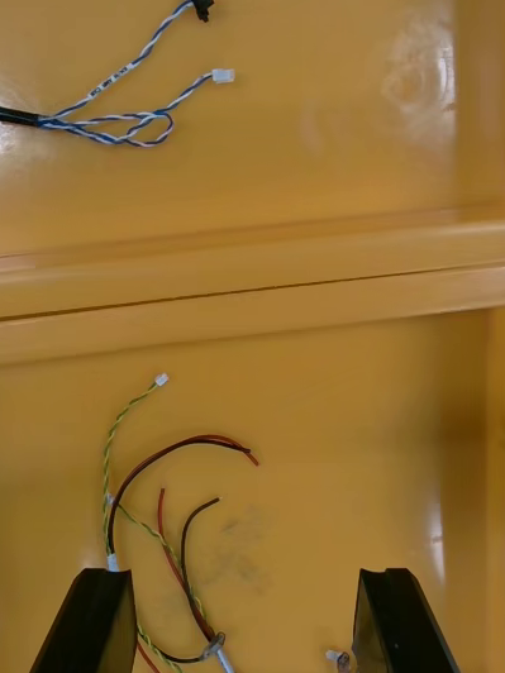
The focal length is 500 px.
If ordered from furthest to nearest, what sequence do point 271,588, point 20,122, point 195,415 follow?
point 271,588
point 195,415
point 20,122

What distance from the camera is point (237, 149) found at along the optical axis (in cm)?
22.1

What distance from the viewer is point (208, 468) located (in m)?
0.253

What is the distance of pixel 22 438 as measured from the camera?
24.4 centimetres

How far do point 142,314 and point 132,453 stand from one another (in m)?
0.104

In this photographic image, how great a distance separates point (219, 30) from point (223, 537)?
24.0 centimetres

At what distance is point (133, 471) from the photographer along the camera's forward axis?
0.250 meters

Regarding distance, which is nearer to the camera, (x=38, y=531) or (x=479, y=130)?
(x=479, y=130)

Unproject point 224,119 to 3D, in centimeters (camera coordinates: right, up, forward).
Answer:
(-1.2, 9.4, 21.7)

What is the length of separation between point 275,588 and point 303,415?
10.1cm

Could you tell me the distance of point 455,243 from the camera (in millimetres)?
171

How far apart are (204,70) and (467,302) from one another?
14.5 cm

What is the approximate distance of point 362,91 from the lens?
218 millimetres

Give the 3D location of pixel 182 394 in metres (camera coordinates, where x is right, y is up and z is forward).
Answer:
(-0.034, -0.028, 0.243)

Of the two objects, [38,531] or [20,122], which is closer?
[20,122]

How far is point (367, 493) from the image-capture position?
0.260 meters

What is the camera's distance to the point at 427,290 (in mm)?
174

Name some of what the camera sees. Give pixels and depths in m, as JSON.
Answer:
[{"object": "smooth yellow bin", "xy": [334, 444], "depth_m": 0.253}]
